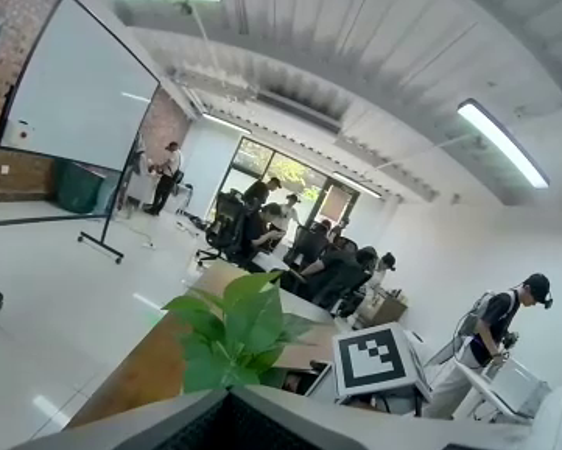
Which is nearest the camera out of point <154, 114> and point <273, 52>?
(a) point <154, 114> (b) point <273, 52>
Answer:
b
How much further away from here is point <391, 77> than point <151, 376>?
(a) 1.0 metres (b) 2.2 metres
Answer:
b
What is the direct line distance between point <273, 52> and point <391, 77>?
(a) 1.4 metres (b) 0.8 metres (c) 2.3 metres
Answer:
a
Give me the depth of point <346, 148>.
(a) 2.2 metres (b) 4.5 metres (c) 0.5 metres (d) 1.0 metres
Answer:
b
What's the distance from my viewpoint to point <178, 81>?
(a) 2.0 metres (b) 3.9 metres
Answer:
b
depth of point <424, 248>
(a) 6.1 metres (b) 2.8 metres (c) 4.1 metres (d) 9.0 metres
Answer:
c
